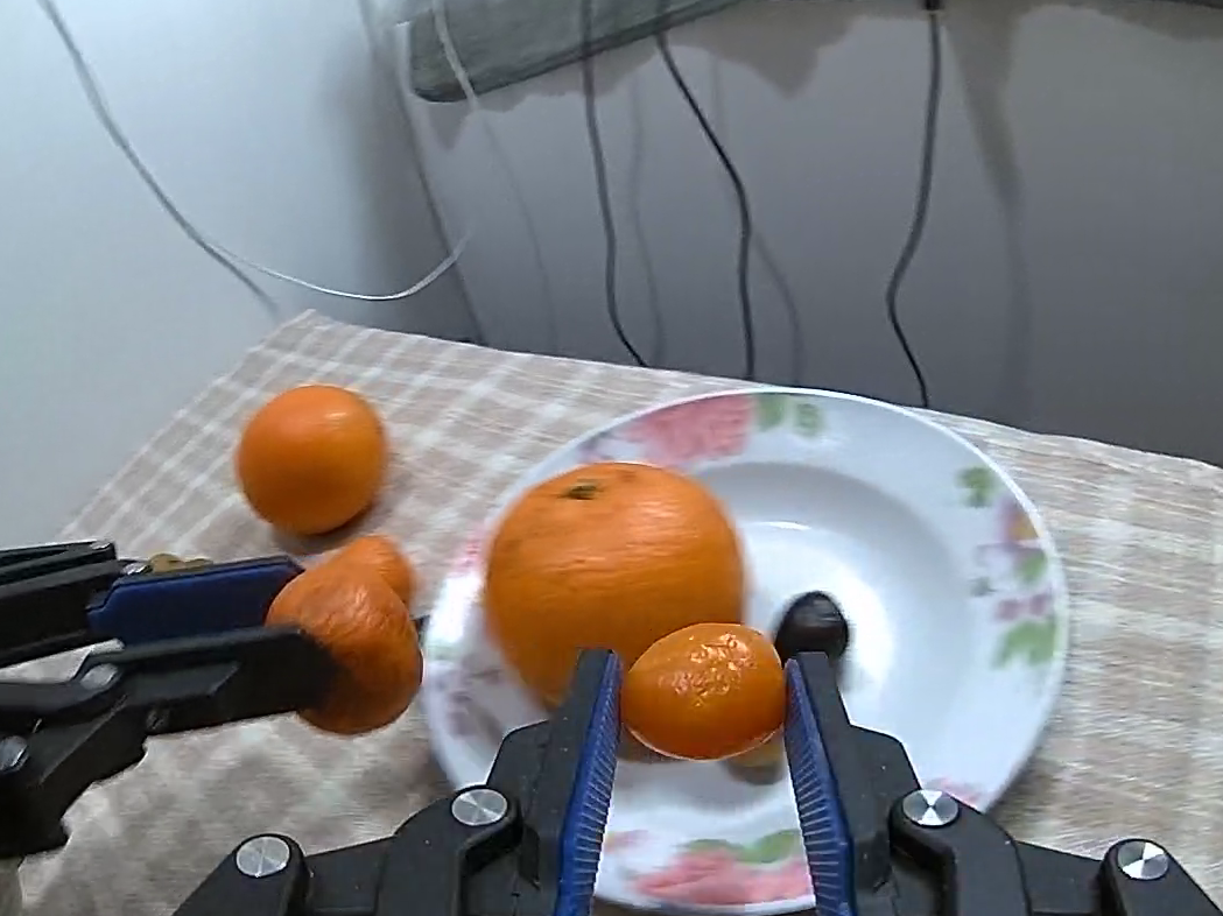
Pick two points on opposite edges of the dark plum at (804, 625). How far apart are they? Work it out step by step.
Real size ~ 1.9 cm
Edge pixels: (779, 623), (849, 631)
Apparent size = sqrt((849 - 779)**2 + (631 - 623)**2) = 70 px
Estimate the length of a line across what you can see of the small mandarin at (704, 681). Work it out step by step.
Real size ~ 2.4 cm
Edge pixels: (704, 624), (704, 760)
Apparent size = 760 - 624 = 136 px
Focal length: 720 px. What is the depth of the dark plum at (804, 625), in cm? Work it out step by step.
Depth = focal length * real size / apparent size = 720 * 1.9 / 70 = 19.5 cm
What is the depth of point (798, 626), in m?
0.19
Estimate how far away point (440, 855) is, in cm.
6.9
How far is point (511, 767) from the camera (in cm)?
9.1
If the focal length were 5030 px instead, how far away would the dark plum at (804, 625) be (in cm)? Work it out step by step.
Depth = focal length * real size / apparent size = 5030 * 1.9 / 70 = 136.5 cm
